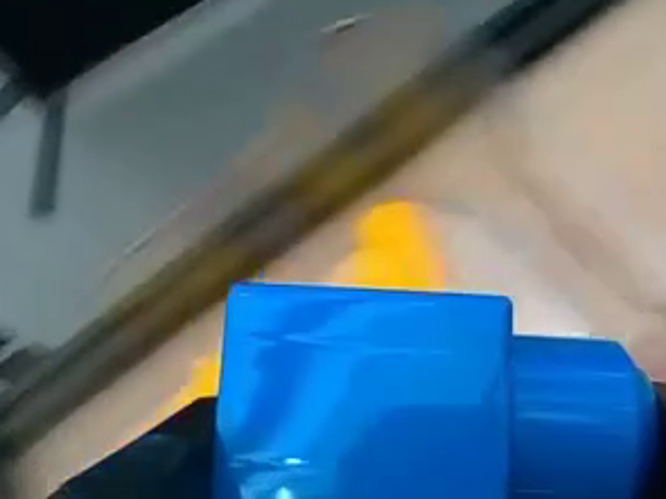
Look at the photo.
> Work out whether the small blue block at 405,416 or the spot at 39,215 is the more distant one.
the spot at 39,215
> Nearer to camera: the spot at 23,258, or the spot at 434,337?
the spot at 434,337
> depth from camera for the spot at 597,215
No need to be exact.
about 28 cm
